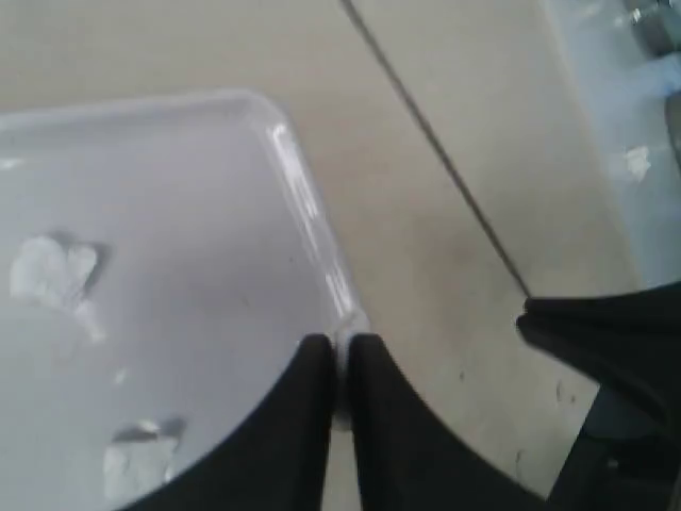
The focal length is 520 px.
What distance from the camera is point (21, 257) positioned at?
0.678ft

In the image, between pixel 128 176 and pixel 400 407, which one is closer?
pixel 400 407

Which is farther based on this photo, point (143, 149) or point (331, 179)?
point (331, 179)

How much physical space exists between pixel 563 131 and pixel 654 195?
1.091ft

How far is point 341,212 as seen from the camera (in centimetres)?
34.1

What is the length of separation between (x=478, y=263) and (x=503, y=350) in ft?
0.251

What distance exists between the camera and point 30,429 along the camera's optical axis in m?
0.197

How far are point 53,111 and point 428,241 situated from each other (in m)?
0.266

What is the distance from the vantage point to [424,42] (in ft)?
1.504

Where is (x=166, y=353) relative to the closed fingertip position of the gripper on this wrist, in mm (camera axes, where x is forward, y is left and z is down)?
(119, 80, 24)

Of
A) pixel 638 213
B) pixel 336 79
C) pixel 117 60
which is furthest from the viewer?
pixel 638 213

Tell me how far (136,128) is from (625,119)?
804mm

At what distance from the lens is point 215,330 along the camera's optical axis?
0.845 ft

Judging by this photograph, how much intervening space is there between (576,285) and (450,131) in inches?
9.62

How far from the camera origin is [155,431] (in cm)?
22.8

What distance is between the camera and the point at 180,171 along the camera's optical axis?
0.263 metres

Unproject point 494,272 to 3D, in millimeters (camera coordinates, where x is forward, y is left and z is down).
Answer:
(459, -136, 35)

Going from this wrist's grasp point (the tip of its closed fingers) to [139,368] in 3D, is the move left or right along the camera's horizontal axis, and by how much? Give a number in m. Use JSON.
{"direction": "left", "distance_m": 0.088}

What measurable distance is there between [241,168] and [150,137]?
5.2cm

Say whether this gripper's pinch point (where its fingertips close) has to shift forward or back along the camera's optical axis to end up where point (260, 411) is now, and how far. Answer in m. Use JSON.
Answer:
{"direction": "back", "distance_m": 0.037}

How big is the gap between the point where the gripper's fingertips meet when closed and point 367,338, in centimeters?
1.1

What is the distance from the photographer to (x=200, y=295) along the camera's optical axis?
10.07 inches

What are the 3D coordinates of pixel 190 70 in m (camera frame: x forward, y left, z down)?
(0.284, 0.080, -0.087)

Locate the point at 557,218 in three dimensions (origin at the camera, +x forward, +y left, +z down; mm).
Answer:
(574, -238, -14)

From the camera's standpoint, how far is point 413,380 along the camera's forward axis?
14.02 inches

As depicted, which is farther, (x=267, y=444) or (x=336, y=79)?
(x=336, y=79)

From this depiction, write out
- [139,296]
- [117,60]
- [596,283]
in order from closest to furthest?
[139,296] → [117,60] → [596,283]
